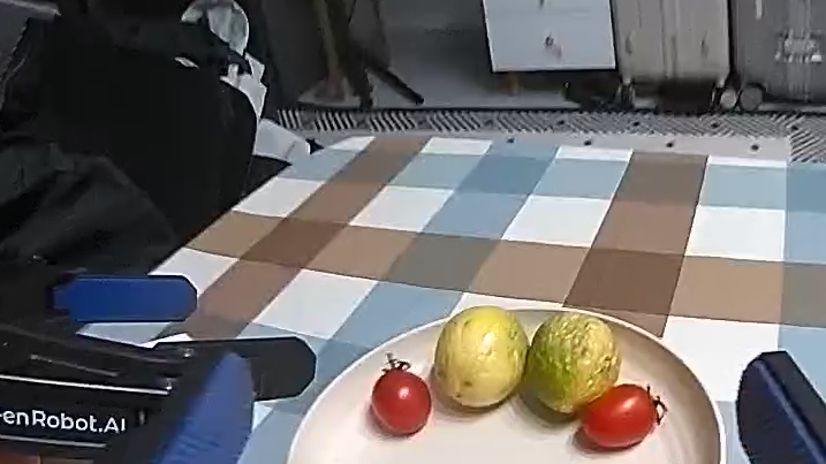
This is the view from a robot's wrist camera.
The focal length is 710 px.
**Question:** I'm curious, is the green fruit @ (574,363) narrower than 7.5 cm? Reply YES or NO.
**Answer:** YES

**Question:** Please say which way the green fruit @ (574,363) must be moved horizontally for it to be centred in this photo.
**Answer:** left

